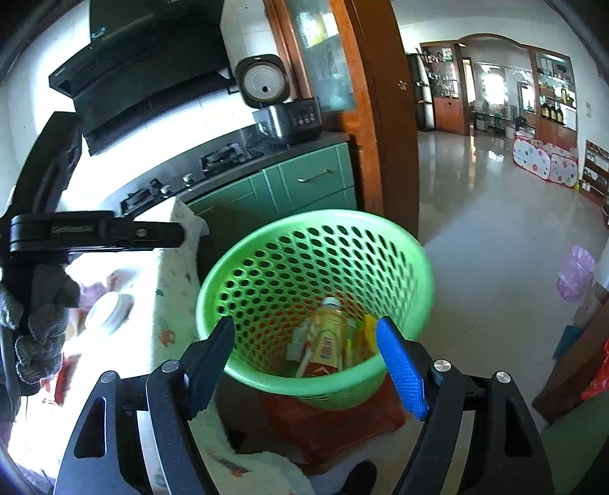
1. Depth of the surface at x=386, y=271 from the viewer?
Around 31.7 cm.
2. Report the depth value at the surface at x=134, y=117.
Around 80.4 cm.
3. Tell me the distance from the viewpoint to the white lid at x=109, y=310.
Around 23.3 cm.
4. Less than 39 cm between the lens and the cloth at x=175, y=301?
Yes.
